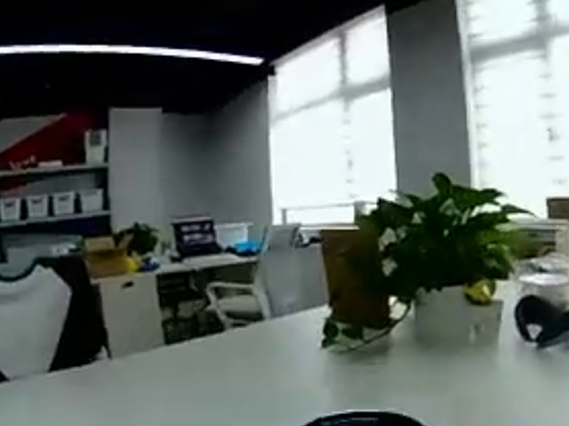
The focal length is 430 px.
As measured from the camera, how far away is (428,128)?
2.743 m

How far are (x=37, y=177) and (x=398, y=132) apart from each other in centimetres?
389.3

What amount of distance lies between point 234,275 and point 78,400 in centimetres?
262.2

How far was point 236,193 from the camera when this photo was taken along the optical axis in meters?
5.045

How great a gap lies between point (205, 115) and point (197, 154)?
1.858 feet

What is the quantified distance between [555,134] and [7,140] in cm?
524.6

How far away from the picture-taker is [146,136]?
16.696 feet

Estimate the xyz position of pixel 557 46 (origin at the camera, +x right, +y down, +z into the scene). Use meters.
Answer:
(1.492, -1.011, 1.960)

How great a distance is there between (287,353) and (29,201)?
434.0 centimetres

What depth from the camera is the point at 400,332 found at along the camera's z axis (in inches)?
38.34

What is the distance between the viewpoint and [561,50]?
194.1cm

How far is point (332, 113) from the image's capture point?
364.5 cm

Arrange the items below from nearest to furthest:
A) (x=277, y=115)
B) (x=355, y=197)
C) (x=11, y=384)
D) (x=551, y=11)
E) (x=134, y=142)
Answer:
1. (x=11, y=384)
2. (x=551, y=11)
3. (x=355, y=197)
4. (x=277, y=115)
5. (x=134, y=142)

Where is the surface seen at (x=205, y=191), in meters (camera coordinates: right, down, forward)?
(-1.015, -0.283, 5.459)

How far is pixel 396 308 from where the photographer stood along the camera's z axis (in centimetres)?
115.0

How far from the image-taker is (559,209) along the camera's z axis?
147.5 cm

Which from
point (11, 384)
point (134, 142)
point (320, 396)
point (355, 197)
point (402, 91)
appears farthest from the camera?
point (134, 142)

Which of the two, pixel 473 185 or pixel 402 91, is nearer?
pixel 473 185

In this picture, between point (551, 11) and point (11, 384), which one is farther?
point (551, 11)

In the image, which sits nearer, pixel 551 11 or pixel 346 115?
pixel 551 11

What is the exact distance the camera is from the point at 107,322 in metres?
2.516

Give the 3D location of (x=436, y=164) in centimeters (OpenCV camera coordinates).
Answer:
(99.5, -33.2, 270.3)

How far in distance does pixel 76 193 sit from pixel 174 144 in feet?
4.629
